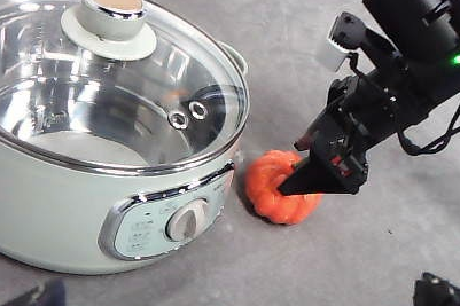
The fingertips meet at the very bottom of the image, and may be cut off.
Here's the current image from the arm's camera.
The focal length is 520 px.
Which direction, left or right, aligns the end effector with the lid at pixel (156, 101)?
Left

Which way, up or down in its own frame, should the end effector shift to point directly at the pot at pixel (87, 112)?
Down

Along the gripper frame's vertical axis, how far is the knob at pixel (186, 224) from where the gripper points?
Down 9.7 centimeters

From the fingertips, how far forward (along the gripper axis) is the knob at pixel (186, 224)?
25.5 centimeters

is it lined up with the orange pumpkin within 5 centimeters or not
No

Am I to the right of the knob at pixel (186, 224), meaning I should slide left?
Yes

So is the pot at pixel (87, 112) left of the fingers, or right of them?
Left

